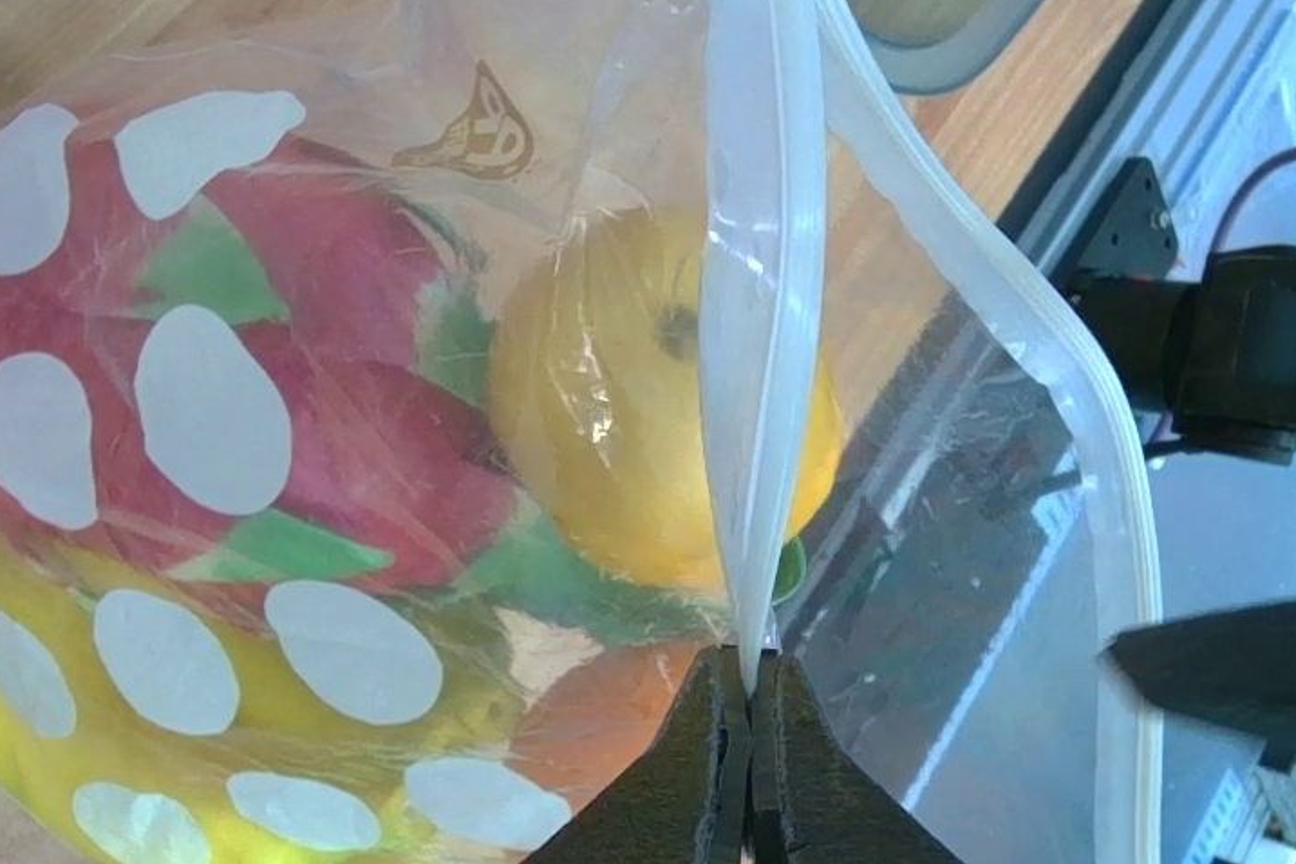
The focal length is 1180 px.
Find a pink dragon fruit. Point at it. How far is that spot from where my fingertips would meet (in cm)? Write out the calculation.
Where the fingertips would meet: pixel (751, 684), depth ~ 14.9 cm
Pink dragon fruit: pixel (262, 387), depth ~ 16.9 cm
Ahead = object depth - fingertip depth = 16.9 - 14.9 = 2.0 cm
Right of the fingertips ~ -7.1 cm
Down from the fingertips ~ -4.0 cm
Total distance = sqrt(ahead**2 + right**2 + down**2) = sqrt(2.0**2 + (-7.1)**2 + (-4.0)**2) = 8.4 cm
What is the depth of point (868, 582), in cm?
51.5
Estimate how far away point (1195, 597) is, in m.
0.76
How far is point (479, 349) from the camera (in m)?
0.16
